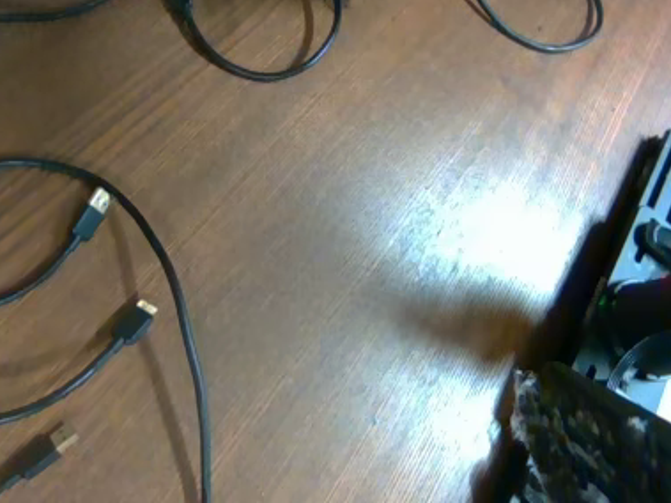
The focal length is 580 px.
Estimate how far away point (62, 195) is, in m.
0.35
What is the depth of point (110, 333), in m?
0.33
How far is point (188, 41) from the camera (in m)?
0.41
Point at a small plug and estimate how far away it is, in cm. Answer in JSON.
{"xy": [131, 325], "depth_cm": 33.7}
